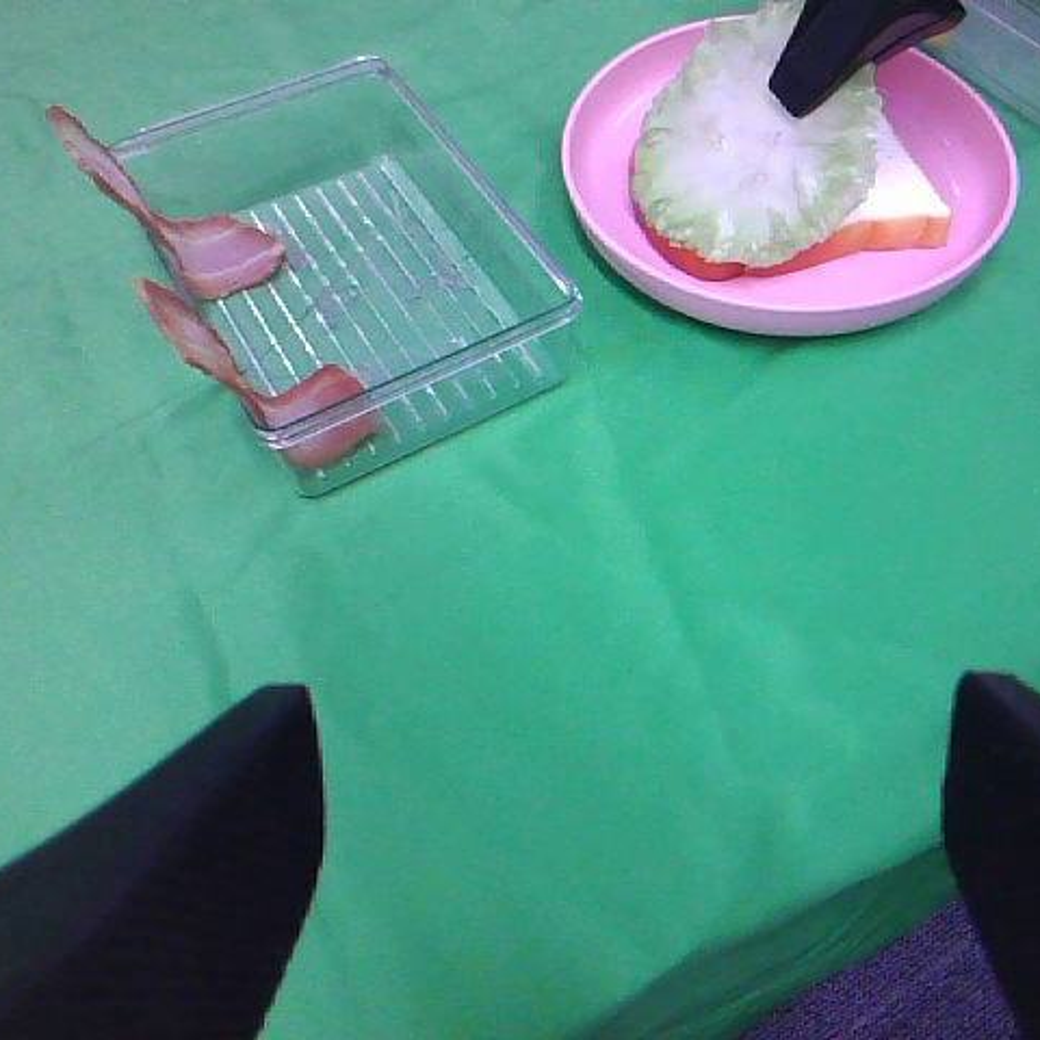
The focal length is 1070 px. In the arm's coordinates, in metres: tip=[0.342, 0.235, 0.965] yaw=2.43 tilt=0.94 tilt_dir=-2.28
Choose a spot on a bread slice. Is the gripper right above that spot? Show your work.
Bread slice: at (902, 215)
Spot straight below the gripper: (608, 1017)
Error right in the picture ≈ 0.127 m
Error up in the picture ≈ 0.323 m
Picture right, in the arm's axes = (cos(yaw), sin(yaw)) = (cos(2.43), sin(2.43)) = (-0.757, 0.653)
Picture up, in the arm's axes = (-sin(yaw), cos(yaw)) = (-0.653, -0.757)
Move = error right × picture right + error up × picture up = 0.127 × (-0.757, 0.653) + 0.323 × (-0.653, -0.757) = (-0.307, -0.162) m
Goal = tip + move = (0.342, 0.235) + (-0.307, -0.162) = (0.035, 0.073) m
Length of the move = √((-0.307)² + (-0.162)²) = 0.347 m
Lined up (within 0.02 m)? 0.347 ≥ 0.02, so no
